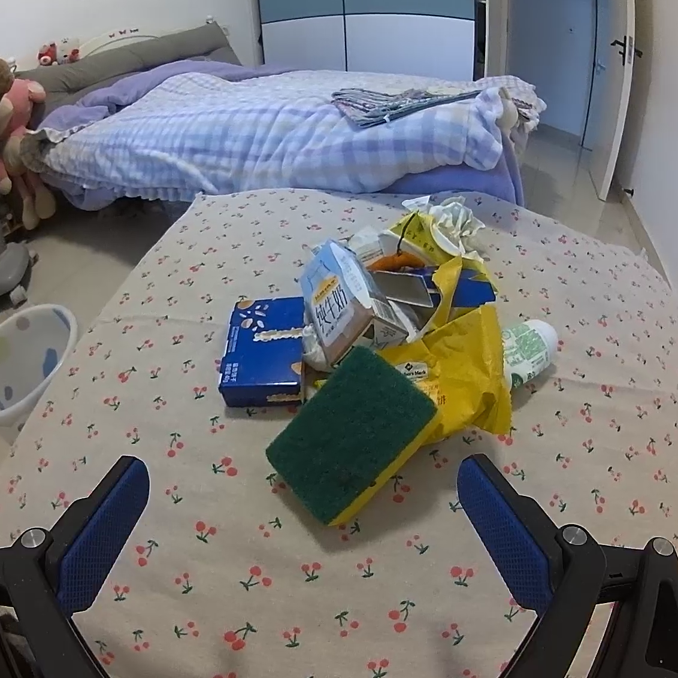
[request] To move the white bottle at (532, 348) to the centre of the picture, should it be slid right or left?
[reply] Left
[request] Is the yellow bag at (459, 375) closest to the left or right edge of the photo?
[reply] Right
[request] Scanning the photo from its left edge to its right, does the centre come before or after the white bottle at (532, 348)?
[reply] Before
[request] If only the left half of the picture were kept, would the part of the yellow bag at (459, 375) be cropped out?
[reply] Yes
